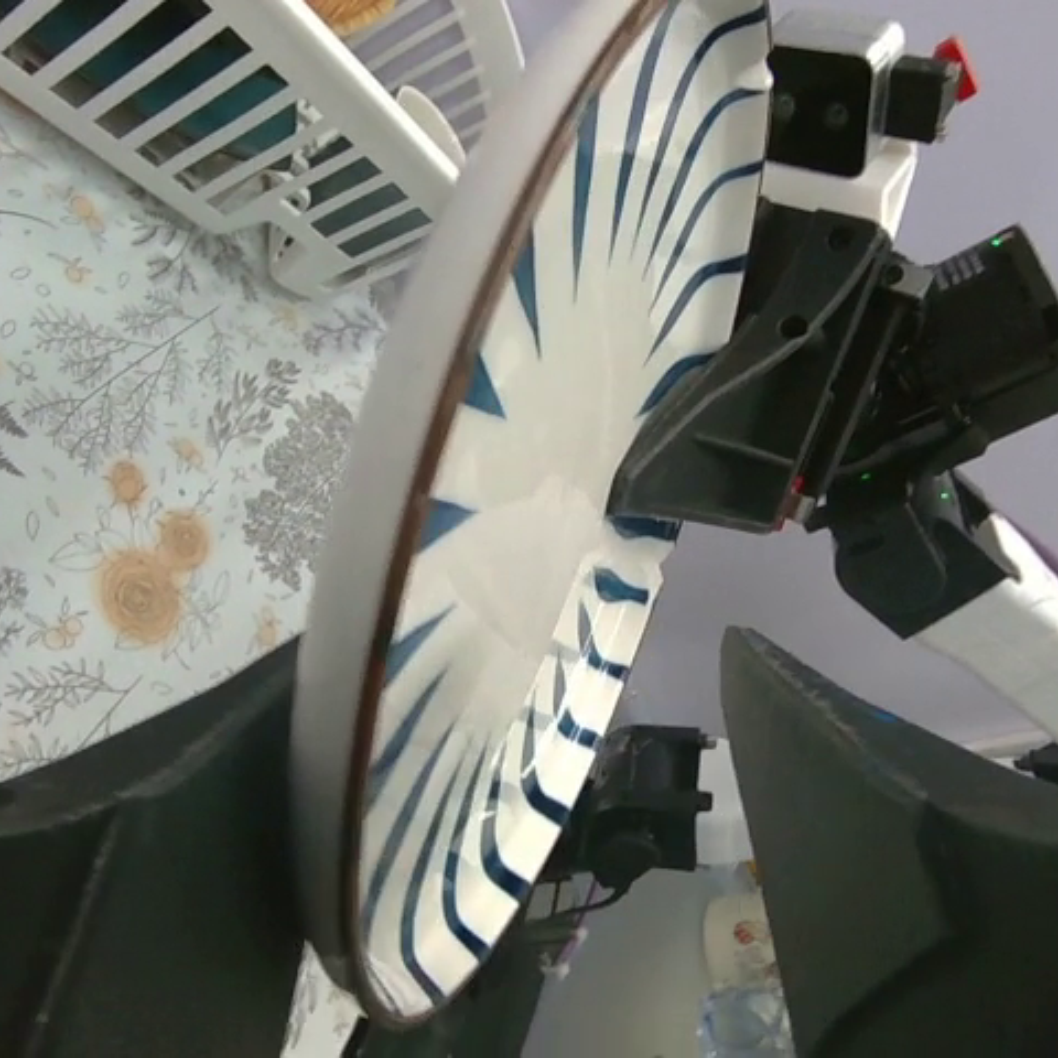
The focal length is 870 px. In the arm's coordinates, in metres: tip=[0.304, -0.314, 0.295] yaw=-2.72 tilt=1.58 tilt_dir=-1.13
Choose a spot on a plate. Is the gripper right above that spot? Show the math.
Plate: at (481, 596)
Spot straight below the gripper: (473, 662)
Error right in the picture: about -0.008 m
Error up in the picture: about 0.007 m
Picture right, in the arm's axes = (cos(yaw), sin(yaw)) = (cos(-2.72), sin(-2.72)) = (-0.912, -0.409)
Picture up, in the arm's axes = (-sin(yaw), cos(yaw)) = (0.409, -0.912)
Move = error right * picture right + error up * picture up = -0.008 * (-0.912, -0.409) + 0.007 * (0.409, -0.912) = (0.010, -0.003) m
Goal = tip + move = (0.304, -0.314) + (0.010, -0.003) = (0.314, -0.317) m
Distance to move = sqrt(0.010^2 + (-0.003)^2) = 0.010 m
Lined up (within 0.02 m)? 0.010 < 0.02, so yes
